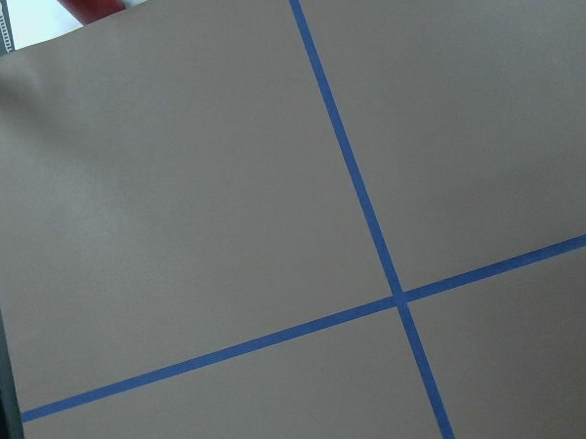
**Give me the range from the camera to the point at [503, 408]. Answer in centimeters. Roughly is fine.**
39 centimeters

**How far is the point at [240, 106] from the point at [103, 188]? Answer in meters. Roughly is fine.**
0.17 meters

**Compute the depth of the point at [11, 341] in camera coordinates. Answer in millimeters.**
474 millimeters

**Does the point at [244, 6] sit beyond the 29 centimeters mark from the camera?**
yes

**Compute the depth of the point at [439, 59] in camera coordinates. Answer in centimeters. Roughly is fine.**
46 centimeters

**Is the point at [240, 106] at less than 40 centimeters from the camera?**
no

